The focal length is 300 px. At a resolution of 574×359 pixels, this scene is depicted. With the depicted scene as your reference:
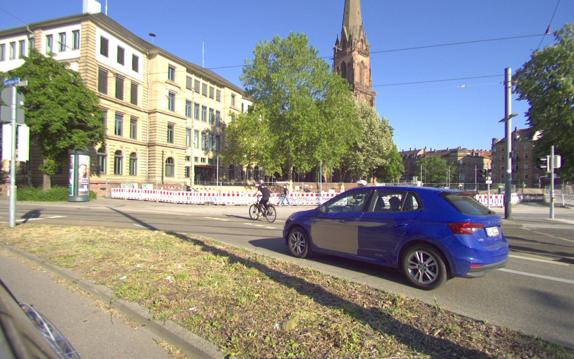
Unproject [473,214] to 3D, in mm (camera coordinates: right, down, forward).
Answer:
(2416, 440, 3772)

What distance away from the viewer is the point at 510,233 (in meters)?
3.48

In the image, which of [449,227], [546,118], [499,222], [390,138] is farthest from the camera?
[390,138]

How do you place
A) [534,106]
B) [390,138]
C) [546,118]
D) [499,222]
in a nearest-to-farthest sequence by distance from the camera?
[499,222], [546,118], [534,106], [390,138]

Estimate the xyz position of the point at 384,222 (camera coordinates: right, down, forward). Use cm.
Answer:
(155, 65, 454)

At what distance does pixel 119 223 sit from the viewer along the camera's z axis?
11844mm

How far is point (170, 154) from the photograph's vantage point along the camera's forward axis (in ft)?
140

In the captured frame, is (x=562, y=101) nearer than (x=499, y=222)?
No

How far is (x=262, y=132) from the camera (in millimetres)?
40164

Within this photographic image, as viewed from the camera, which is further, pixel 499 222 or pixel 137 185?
pixel 137 185

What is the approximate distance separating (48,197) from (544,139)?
183 feet

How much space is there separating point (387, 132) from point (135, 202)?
37.1 meters

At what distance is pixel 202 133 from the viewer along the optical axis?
49.8m

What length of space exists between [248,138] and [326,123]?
11238 mm

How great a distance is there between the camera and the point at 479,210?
376 cm

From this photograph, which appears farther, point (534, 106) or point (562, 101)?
point (534, 106)

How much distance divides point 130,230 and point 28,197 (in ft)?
76.7

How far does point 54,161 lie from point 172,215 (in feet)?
60.1

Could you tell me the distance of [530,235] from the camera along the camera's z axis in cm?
369

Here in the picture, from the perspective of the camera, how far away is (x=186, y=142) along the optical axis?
153 ft

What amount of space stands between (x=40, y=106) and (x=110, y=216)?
2136cm

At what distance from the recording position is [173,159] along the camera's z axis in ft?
143

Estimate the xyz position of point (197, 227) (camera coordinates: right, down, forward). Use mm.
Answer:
(-3126, 1749, 10920)
